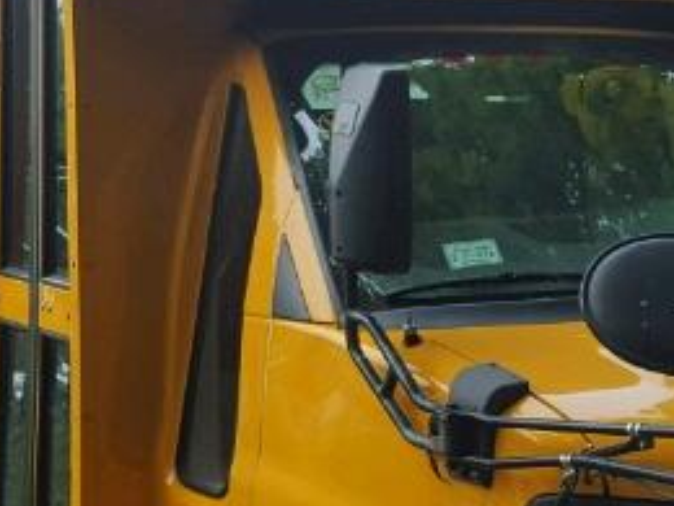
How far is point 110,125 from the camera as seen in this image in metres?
4.45

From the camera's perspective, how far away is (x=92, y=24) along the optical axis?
443cm

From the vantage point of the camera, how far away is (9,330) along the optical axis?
16.7 feet

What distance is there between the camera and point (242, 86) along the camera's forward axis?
14.3ft

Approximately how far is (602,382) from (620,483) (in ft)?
1.03

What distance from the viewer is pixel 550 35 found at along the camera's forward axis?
177 inches

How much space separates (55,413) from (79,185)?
687 millimetres

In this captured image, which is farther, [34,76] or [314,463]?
[34,76]

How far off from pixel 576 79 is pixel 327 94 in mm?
601

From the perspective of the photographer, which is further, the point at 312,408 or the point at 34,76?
the point at 34,76

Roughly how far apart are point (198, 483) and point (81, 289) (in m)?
0.54

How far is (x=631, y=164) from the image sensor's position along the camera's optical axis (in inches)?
168

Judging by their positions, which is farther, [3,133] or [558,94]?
[3,133]

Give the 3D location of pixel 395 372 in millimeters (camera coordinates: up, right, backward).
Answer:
(-227, 111, -3494)

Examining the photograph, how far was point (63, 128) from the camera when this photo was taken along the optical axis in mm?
4703

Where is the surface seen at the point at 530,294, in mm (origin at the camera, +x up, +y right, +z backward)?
(-88, 415, -3929)

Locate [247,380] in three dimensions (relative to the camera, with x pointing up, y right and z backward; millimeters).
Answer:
(-291, -205, -4216)

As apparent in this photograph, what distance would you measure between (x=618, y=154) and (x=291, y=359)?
37.0 inches

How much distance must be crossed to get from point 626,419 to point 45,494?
2112 mm

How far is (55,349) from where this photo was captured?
4749mm

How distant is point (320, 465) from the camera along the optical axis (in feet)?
12.6
